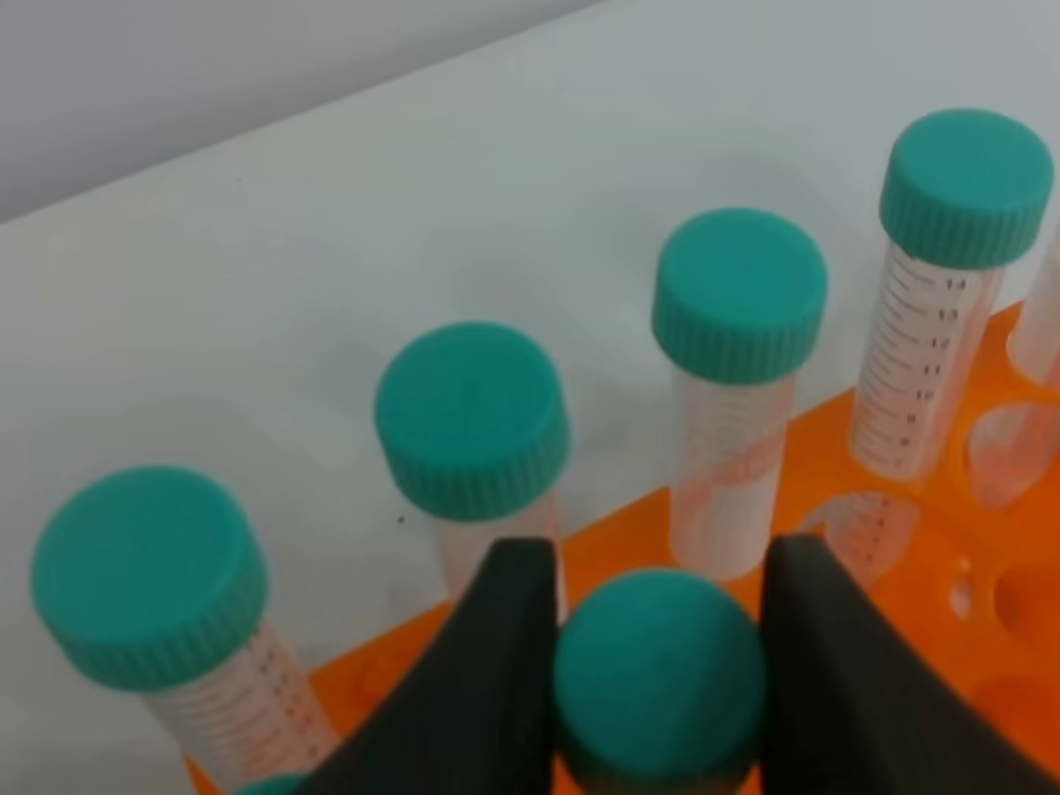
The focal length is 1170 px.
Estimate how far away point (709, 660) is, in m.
0.103
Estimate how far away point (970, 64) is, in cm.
41.6
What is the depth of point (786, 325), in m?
0.110
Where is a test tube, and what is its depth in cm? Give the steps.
Location: (657, 689)
Edge pixels: (555, 682), (765, 682)
Span in pixels = 765 - 555 = 210 px
True span ≈ 1.8 cm
Distance from the camera = focal length · true span / span in pixels = 1170 · 1.8 / 210 = 10.0 cm
